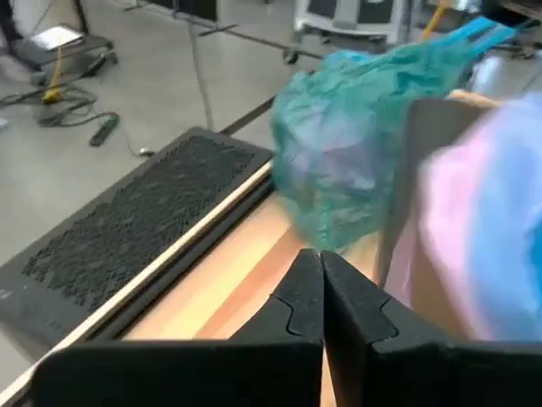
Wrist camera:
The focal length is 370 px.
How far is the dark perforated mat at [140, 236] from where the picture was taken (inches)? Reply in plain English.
In this image, the depth of the dark perforated mat at [140, 236] is roughly 26.8 inches.
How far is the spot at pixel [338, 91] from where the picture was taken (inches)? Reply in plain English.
In this image, the depth of the spot at pixel [338, 91] is roughly 17.1 inches.
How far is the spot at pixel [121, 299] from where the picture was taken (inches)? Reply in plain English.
In this image, the depth of the spot at pixel [121, 299] is roughly 13.8 inches.
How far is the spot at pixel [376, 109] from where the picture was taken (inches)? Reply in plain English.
In this image, the depth of the spot at pixel [376, 109] is roughly 15.4 inches.
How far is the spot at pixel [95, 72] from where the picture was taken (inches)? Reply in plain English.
In this image, the depth of the spot at pixel [95, 72] is roughly 95.8 inches.
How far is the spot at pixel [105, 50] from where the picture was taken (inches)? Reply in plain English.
In this image, the depth of the spot at pixel [105, 50] is roughly 95.7 inches.
